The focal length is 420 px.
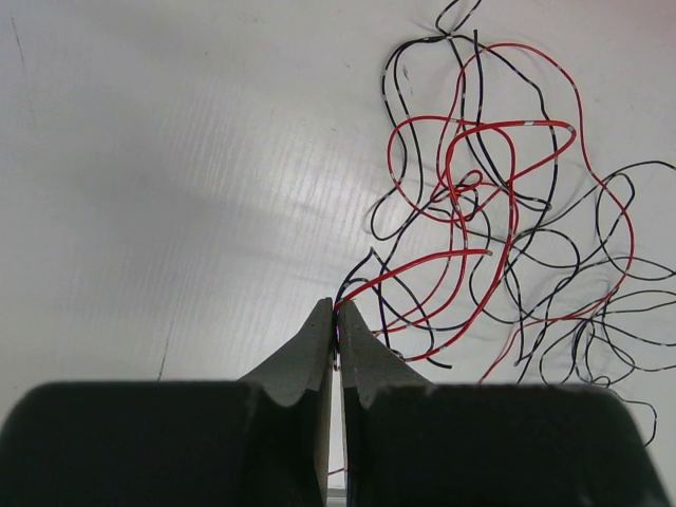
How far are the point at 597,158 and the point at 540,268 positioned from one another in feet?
0.27

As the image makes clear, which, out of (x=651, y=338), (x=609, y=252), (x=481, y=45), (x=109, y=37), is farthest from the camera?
(x=651, y=338)

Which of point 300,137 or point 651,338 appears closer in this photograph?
point 300,137

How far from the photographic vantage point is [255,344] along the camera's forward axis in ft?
0.84

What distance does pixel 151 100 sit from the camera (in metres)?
0.21

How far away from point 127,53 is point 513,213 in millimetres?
242

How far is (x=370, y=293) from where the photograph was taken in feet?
0.87

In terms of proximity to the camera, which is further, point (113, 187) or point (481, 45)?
point (481, 45)

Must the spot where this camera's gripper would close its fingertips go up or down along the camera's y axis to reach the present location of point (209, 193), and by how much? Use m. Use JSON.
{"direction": "up", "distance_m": 0.055}

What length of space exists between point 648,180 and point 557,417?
0.34 m

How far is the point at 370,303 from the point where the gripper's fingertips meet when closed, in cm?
12.0

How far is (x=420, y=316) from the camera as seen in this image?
277mm

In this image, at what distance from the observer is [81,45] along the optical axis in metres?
0.20

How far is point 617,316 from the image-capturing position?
316mm

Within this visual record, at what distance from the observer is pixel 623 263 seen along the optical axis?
30.3 centimetres

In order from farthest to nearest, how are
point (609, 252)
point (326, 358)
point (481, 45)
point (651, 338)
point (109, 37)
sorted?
point (651, 338) → point (609, 252) → point (481, 45) → point (109, 37) → point (326, 358)

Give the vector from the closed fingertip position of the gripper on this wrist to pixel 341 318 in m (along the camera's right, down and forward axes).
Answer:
(0.006, -0.001, -0.028)

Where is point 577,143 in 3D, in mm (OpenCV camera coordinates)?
(167, -80, 267)

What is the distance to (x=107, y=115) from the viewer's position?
0.21 m

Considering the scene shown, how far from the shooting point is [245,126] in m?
0.22

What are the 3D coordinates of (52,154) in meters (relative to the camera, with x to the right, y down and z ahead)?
(-0.134, -0.054, 0.205)

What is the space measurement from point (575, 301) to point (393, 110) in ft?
0.65

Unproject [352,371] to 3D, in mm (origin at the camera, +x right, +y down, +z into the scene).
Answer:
(5, 21, 83)

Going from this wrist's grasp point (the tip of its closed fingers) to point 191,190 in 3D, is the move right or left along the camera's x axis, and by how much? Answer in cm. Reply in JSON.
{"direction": "left", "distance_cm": 7.0}

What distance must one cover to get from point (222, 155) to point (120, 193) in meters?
0.06

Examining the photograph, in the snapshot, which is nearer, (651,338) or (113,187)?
(113,187)

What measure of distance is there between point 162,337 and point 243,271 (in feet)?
0.20
